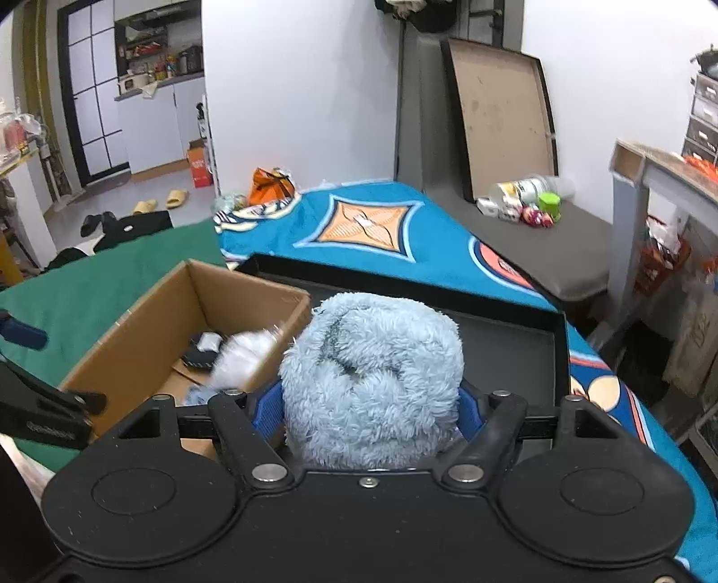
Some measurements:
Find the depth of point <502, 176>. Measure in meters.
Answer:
approximately 0.679 meters
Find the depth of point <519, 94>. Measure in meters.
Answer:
approximately 0.663 meters
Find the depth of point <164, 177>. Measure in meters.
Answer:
approximately 1.957 meters
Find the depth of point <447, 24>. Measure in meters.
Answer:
approximately 0.868 meters
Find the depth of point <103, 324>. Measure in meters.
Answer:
approximately 0.348 meters
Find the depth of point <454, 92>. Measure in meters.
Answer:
approximately 0.591 meters
